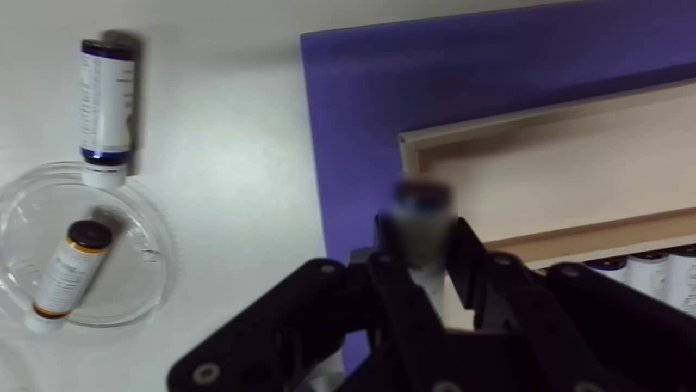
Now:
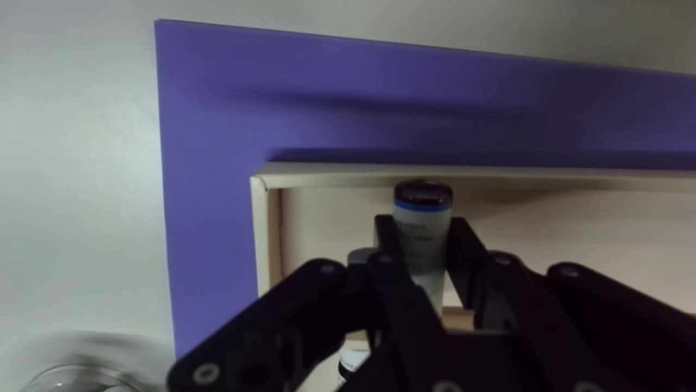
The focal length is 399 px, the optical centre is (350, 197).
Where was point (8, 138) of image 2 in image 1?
[187, 157]
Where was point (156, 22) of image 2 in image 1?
[302, 36]
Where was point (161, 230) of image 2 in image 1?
[315, 209]
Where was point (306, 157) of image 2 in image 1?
[430, 122]
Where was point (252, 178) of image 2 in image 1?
[402, 144]
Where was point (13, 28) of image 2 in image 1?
[186, 65]
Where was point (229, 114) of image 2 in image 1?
[363, 99]
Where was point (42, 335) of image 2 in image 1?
[224, 319]
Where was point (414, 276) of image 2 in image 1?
moved
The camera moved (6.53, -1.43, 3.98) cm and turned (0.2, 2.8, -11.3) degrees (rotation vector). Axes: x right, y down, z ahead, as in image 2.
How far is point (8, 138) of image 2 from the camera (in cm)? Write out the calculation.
In image 1: (187, 157)
Lens distortion: small
Corrected for the turn = (187, 157) rotated by (-0.2, -2.8, 11.3) degrees = (175, 124)
Parallax in x = 175 - 8 = 167 px
Pixels from centre = 175 - 350 = -175 px
Depth = (focal length * move right - pixels from centre * move ahead) / parallax = (399 * 6.53 - (-175) * 3.98) / 167 = (2605.47 - (-696.5)) / 167 = 3301.97 / 167 = 19.8 cm
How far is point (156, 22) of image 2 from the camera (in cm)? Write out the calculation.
In image 1: (302, 36)
Lens distortion: small
Corrected for the turn = (302, 36) rotated by (-0.2, -2.8, 11.3) degrees = (315, 29)
Parallax in x = 315 - 156 = 159 px
Pixels from centre = 315 - 350 = -35 px
Depth = (focal length * move right - pixels from centre * move ahead) / parallax = (399 * 6.53 - (-35) * 3.98) / 159 = (2605.47 - (-139.3)) / 159 = 2744.77 / 159 = 17.3 cm
